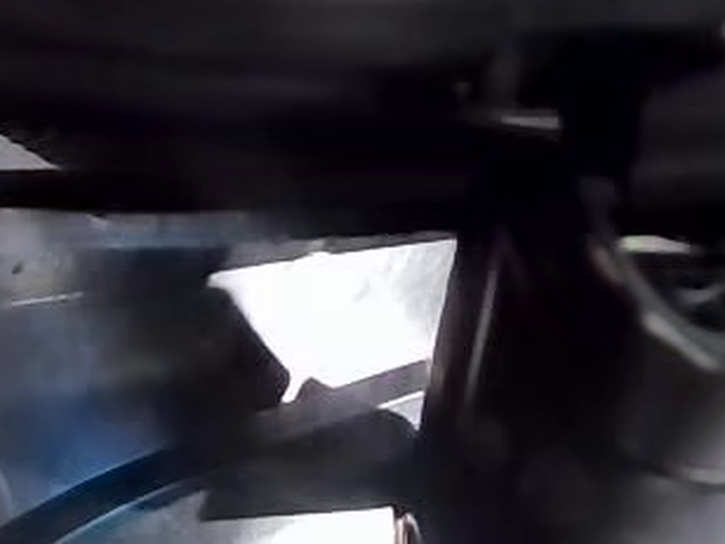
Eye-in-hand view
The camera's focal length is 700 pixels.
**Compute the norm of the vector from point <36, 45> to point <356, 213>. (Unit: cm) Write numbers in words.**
three centimetres

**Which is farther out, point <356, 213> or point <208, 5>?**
point <356, 213>

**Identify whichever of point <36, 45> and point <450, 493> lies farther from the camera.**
point <450, 493>

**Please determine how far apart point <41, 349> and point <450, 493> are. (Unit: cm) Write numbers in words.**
four centimetres

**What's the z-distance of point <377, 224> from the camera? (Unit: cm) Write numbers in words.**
seven centimetres

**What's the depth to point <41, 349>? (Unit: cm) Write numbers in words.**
seven centimetres

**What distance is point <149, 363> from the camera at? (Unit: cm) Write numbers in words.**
eight centimetres

